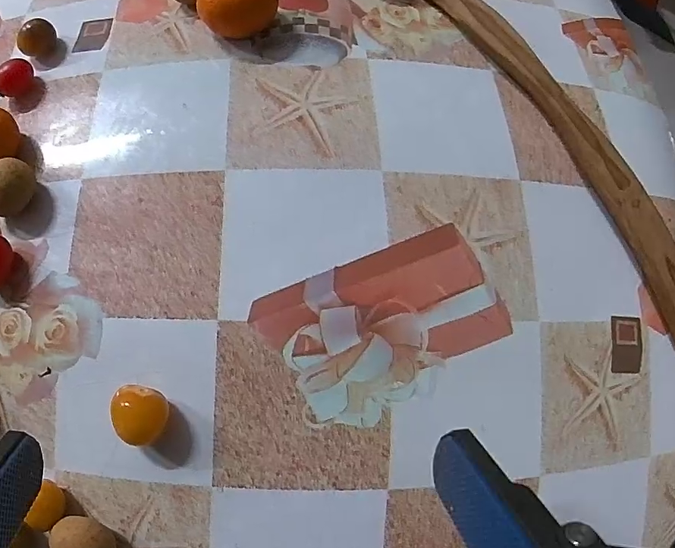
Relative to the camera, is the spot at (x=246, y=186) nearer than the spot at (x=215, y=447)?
No
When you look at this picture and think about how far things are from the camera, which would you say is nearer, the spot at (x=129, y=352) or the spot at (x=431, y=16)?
spot at (x=129, y=352)
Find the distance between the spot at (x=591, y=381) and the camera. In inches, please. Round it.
7
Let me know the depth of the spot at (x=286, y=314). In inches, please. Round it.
7
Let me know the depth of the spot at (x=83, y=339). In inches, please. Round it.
7
